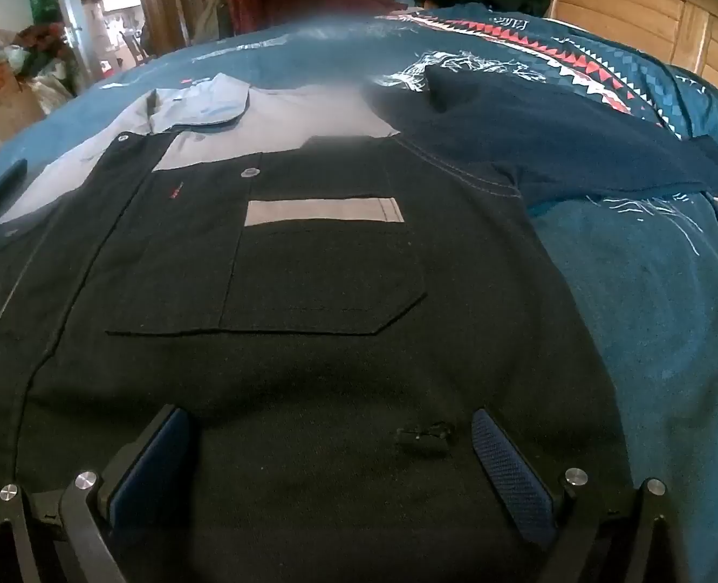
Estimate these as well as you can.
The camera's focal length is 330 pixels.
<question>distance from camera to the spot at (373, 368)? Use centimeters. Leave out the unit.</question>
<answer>10.3</answer>
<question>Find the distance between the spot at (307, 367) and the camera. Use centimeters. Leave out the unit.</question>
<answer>10.3</answer>
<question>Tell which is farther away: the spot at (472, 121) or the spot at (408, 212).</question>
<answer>spot at (472, 121)</answer>
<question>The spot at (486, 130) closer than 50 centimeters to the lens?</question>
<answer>yes</answer>
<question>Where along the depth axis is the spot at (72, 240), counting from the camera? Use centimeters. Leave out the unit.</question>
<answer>14.9</answer>
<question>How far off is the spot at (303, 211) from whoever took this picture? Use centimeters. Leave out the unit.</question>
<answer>15.5</answer>
